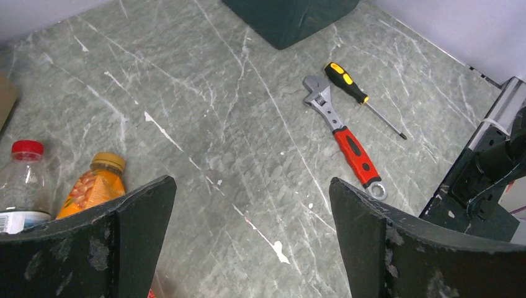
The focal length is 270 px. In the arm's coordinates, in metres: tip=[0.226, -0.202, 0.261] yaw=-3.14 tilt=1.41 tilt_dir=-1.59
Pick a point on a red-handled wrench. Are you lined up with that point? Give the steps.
Red-handled wrench: at (316, 84)
Spot straight below the gripper: (233, 253)
Gap right in the picture ≈ 0.134 m
Gap up in the picture ≈ 0.299 m
Picture right, in the arm's axes = (cos(yaw), sin(yaw)) = (cos(-3.14), sin(-3.14)) = (-1.000, -0.002)
Picture up, in the arm's axes = (-sin(yaw), cos(yaw)) = (0.002, -1.000)
Move = gap right × picture right + gap up × picture up = 0.134 × (-1.000, -0.002) + 0.299 × (0.002, -1.000) = (-0.133, -0.299) m
Goal = tip + move = (0.226, -0.202) + (-0.133, -0.299) = (0.093, -0.501) m
Distance to move = √((-0.133)² + (-0.299)²) = 0.327 m
Lined up (within 0.02 m)? 0.327 ≥ 0.02, so no
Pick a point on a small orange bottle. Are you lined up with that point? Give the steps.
Small orange bottle: at (99, 187)
Spot straight below the gripper: (233, 253)
Gap right in the picture ≈ -0.169 m
Gap up in the picture ≈ 0.060 m
Picture right, in the arm's axes = (cos(yaw), sin(yaw)) = (cos(-3.14), sin(-3.14)) = (-1.000, -0.002)
Picture up, in the arm's axes = (-sin(yaw), cos(yaw)) = (0.002, -1.000)
Move = gap right × picture right + gap up × picture up = -0.169 × (-1.000, -0.002) + 0.060 × (0.002, -1.000) = (0.169, -0.060) m
Goal = tip + move = (0.226, -0.202) + (0.169, -0.060) = (0.395, -0.262) m
Distance to move = √(0.169² + (-0.060)²) = 0.179 m
Lined up (within 0.02 m)? 0.179 ≥ 0.02, so no
